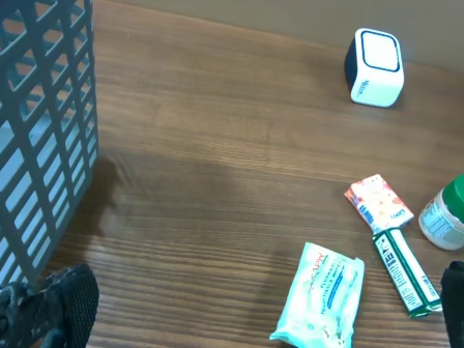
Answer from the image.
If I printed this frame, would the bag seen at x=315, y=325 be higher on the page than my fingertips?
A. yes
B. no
B. no

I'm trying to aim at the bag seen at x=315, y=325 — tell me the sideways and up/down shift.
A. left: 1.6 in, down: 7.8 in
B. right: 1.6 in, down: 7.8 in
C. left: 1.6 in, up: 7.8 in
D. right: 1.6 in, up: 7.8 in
B. right: 1.6 in, down: 7.8 in

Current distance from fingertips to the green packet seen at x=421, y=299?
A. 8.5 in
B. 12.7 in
B. 12.7 in

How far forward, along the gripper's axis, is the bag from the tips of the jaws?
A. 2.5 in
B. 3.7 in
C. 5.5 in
C. 5.5 in

